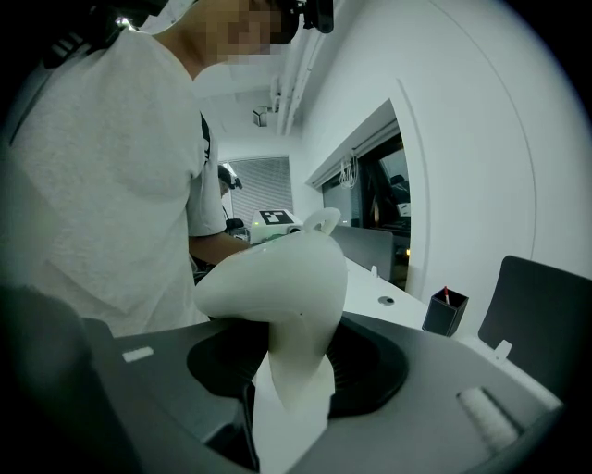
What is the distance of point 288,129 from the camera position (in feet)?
6.40

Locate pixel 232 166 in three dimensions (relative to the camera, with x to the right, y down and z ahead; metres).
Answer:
(-1.078, -1.187, 2.071)

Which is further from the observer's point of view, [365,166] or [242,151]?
[242,151]

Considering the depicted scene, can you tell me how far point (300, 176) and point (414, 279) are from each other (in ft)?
7.18

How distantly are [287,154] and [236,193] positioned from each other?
109.8 cm

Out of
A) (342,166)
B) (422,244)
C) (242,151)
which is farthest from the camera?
(242,151)

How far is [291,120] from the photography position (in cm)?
177.4

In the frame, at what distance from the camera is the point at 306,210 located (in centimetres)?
241.0

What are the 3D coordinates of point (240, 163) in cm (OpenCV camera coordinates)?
(-93.7, -123.2, 208.5)

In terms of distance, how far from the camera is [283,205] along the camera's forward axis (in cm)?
233.5

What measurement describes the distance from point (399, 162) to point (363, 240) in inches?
32.39

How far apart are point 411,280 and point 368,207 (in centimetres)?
84.6

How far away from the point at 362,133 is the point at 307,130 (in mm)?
1303

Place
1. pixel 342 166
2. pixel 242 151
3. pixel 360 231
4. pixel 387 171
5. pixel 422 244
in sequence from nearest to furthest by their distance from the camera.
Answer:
pixel 422 244, pixel 360 231, pixel 387 171, pixel 342 166, pixel 242 151

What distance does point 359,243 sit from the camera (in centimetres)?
82.2

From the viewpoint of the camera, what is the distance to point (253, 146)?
6.767 feet

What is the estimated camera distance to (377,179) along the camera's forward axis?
46.77 inches

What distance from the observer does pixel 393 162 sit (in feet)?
3.28

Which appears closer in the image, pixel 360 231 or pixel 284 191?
pixel 360 231

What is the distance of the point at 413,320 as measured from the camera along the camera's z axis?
33.0 centimetres

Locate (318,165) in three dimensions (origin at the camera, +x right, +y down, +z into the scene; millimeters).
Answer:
(271, -894, 1614)

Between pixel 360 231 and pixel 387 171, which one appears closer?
pixel 360 231

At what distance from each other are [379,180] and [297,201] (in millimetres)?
1406
